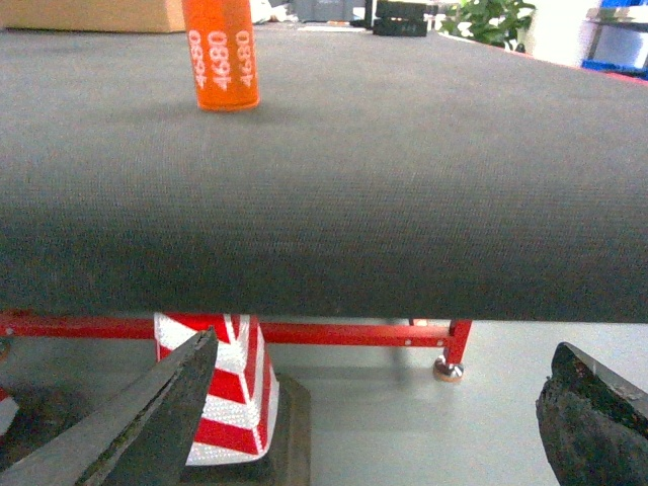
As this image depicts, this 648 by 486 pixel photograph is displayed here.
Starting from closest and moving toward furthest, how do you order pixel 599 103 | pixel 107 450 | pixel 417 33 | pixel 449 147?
1. pixel 107 450
2. pixel 449 147
3. pixel 599 103
4. pixel 417 33

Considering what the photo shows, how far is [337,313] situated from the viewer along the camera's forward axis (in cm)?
21.5

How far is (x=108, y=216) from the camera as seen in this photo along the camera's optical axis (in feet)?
0.620

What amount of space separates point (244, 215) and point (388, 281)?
77 mm

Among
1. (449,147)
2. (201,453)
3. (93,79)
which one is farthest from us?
(201,453)

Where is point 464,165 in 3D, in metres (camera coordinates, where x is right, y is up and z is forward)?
(0.068, 0.044, 0.209)

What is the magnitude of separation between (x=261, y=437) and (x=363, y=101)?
66.2cm

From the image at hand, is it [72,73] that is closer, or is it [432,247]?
[432,247]

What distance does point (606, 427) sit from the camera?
77mm

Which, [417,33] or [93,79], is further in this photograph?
[417,33]

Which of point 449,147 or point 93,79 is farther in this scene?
point 93,79

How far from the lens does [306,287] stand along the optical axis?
20.4 centimetres

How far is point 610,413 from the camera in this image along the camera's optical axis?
0.253ft

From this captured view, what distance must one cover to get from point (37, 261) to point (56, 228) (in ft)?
0.068

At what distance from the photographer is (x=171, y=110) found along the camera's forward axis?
11.25 inches

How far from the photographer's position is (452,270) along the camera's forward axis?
19.9 centimetres

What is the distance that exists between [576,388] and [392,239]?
0.377ft

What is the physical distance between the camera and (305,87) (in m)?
0.365

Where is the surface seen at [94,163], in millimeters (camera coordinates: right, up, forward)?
(-120, 45, 205)

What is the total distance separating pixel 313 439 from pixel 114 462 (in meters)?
0.950

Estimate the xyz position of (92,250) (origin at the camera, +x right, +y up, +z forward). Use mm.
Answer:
(-113, 0, 192)

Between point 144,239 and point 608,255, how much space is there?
0.223 metres

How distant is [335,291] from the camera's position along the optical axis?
0.675ft
